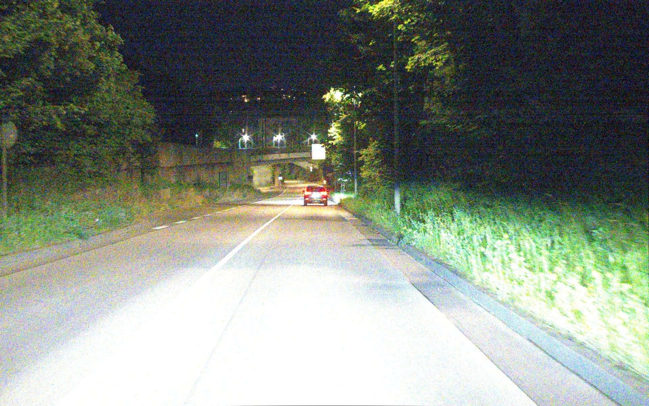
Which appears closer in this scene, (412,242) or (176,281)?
(176,281)

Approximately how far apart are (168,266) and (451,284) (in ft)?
19.4

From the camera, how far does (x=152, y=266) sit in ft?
68.5

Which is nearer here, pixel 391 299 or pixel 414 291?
pixel 391 299

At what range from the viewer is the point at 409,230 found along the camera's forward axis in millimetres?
30607

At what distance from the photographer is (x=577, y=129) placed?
21.4m

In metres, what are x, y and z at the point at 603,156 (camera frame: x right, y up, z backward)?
(5.23, 0.78, -21.53)

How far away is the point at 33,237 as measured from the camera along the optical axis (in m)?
23.4

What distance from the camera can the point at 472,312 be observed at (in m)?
13.8

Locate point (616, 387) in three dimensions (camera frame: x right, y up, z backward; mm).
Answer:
(2077, -1326, -8185)

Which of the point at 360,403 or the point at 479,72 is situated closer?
the point at 360,403

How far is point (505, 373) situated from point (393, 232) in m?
24.2

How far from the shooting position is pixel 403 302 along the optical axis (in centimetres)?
1490

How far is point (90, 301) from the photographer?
14732mm

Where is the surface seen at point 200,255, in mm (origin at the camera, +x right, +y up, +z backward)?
(-2550, -1173, -24176)

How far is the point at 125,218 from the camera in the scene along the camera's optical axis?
33.4 metres

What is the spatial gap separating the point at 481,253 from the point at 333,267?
12.3 ft

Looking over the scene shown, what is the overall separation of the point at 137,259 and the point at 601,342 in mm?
14894

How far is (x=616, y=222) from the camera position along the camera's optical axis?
1690 centimetres

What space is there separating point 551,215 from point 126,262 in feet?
26.2

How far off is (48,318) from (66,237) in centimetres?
1245

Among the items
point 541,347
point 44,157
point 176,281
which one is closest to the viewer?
point 541,347

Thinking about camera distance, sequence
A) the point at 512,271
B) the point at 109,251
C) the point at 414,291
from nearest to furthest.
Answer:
the point at 512,271
the point at 414,291
the point at 109,251
